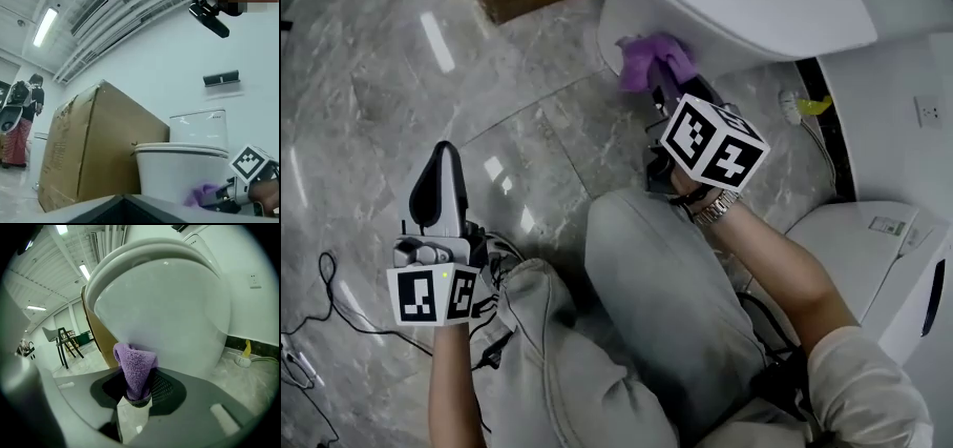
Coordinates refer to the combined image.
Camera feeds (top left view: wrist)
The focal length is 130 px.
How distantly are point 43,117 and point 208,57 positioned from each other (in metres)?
3.98

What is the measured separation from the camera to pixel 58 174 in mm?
405

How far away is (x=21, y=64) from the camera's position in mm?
2835

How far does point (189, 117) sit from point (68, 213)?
0.85 metres

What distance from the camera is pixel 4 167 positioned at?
0.95 metres

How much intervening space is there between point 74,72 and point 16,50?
1.98m

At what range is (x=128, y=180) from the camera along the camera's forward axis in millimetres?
501

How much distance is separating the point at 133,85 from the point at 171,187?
1.50 m

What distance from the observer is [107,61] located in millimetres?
2496

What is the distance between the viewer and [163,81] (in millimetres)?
1422

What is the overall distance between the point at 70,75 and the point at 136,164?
396.9cm

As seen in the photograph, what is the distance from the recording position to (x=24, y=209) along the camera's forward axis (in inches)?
14.93

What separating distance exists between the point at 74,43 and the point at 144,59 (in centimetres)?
217.9

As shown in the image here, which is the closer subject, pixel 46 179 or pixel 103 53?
pixel 46 179

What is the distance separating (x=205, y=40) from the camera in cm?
128.4

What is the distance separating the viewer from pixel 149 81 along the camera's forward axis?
5.106ft

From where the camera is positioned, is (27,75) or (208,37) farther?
(27,75)

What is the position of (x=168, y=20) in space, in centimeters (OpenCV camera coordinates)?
(48.6, -143.0, 182.4)

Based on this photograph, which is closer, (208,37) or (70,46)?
(208,37)

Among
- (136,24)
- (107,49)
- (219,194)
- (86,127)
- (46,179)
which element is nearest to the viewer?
(219,194)

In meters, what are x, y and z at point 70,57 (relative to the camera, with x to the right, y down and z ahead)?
(-1.636, -1.392, 2.783)

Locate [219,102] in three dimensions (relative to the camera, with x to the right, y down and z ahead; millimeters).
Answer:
(658, -87, 981)

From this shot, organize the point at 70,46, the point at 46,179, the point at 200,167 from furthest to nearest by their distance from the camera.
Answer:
1. the point at 70,46
2. the point at 46,179
3. the point at 200,167
